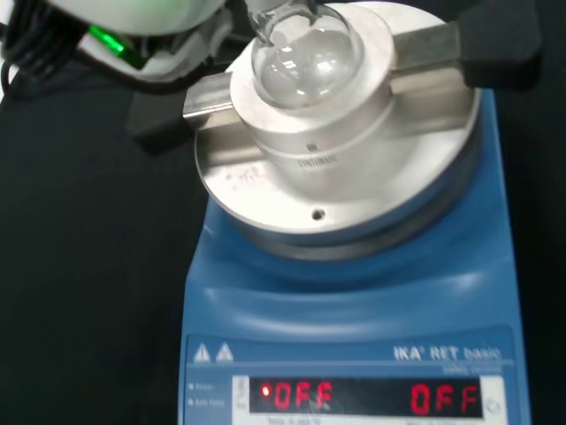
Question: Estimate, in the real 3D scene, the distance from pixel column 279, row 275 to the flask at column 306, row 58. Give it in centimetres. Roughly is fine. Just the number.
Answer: 11

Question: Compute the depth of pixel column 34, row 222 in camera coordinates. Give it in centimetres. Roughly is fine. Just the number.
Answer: 43

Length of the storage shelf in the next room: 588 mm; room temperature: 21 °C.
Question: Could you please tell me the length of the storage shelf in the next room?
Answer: The storage shelf in the next room is 588 mm long.

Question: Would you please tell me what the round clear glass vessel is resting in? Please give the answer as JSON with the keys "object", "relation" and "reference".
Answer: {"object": "round clear glass vessel", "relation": "in", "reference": "silver metal holder"}

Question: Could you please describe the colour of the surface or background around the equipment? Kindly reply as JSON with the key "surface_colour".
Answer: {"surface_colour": "black"}

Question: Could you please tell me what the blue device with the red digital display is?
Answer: A hotplate stirrer

